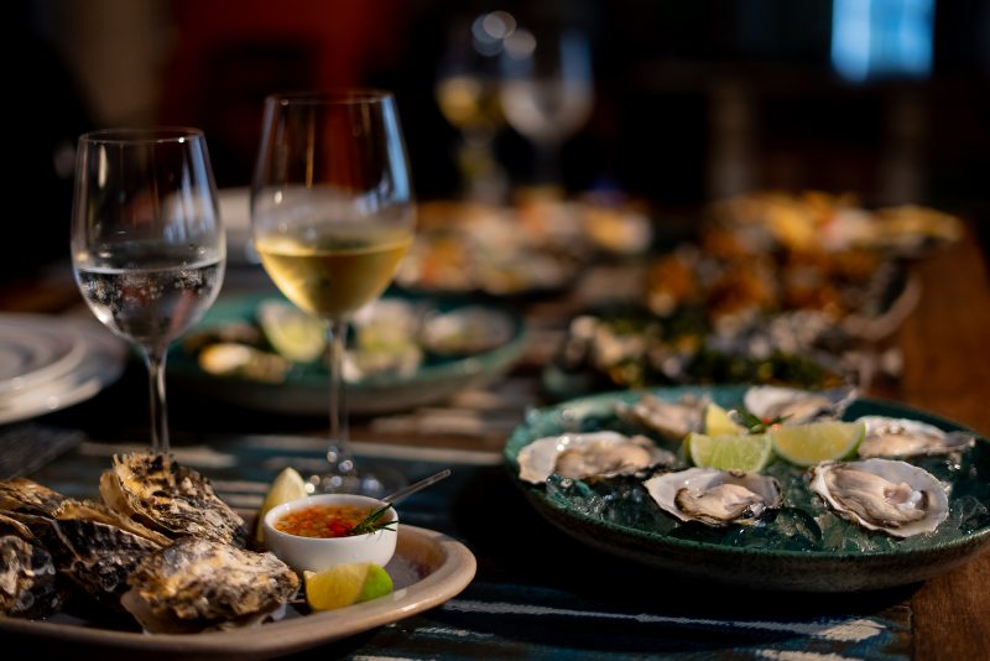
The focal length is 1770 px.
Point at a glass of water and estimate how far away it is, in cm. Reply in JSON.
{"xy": [146, 241], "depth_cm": 95.9}
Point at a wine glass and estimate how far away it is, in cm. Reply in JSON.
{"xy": [333, 227], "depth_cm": 108.1}
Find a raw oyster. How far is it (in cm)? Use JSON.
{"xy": [207, 587], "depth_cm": 82.4}
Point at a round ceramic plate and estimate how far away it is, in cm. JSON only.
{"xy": [359, 393], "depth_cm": 116.5}
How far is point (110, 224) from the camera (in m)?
0.95
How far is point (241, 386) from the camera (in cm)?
116.2
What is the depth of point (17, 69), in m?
2.36
